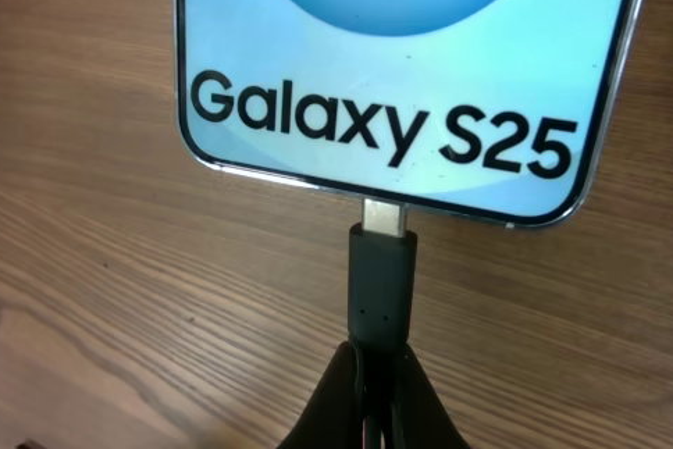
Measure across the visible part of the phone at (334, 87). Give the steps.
Actual size: about 6.9 cm
Opposite edges: (177, 87), (618, 87)
Apparent size = 618 - 177 = 441 px
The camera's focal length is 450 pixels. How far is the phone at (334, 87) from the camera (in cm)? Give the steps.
Depth = focal length * actual size / apparent size = 450 * 6.9 / 441 = 7.0 cm
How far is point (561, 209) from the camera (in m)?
0.066
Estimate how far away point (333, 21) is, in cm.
6.8
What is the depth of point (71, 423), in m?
0.406
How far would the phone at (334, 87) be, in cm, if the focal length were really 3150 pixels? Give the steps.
Depth = focal length * actual size / apparent size = 3150 * 6.9 / 441 = 49.3 cm
